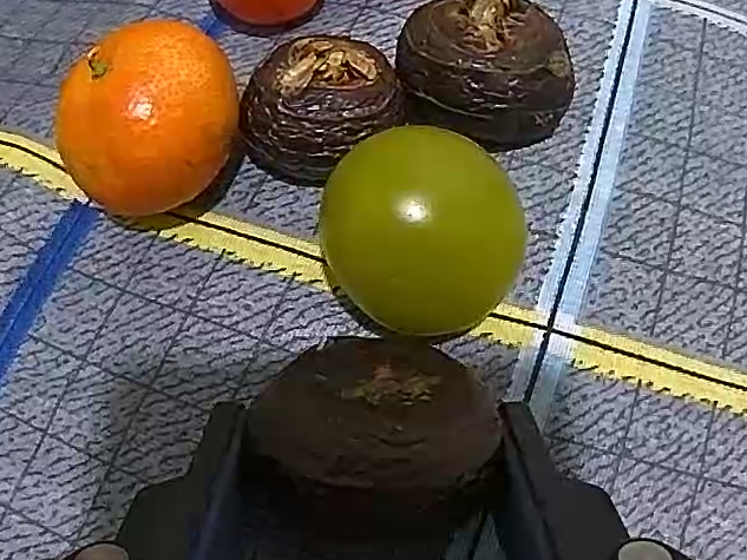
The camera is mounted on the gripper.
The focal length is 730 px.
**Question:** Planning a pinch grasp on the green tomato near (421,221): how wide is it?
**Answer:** 36 millimeters

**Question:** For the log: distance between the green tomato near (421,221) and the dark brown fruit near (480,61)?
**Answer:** 45 millimeters

